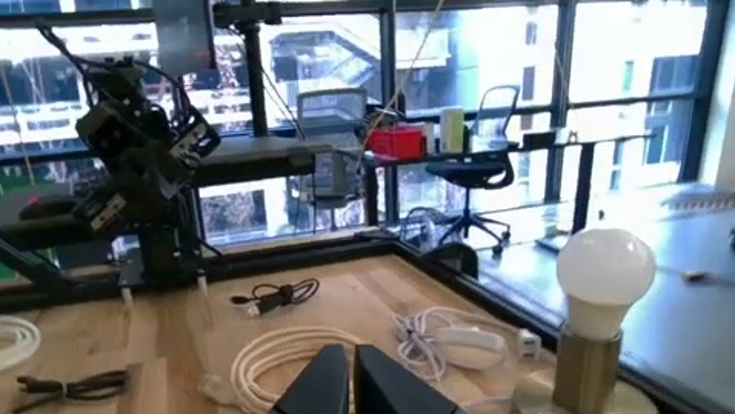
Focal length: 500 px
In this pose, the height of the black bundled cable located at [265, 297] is 0.8 in.
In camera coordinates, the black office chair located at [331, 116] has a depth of 140.9 in.
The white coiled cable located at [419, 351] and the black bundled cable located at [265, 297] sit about 8.8 in from each other.
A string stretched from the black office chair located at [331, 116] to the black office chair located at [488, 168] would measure 46.0 in.
